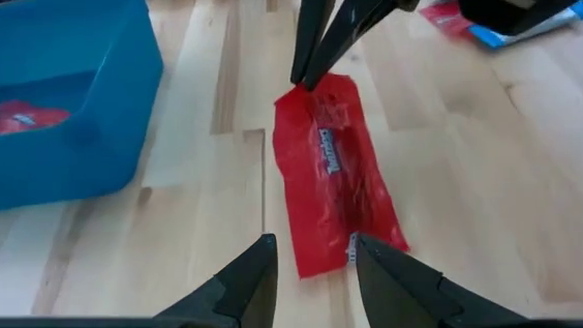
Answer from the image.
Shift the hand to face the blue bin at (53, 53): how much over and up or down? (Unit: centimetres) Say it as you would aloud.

Left twenty-four centimetres, up seven centimetres.

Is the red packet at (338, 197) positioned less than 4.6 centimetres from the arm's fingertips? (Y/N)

N.

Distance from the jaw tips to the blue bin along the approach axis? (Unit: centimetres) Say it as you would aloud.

Twenty-five centimetres.

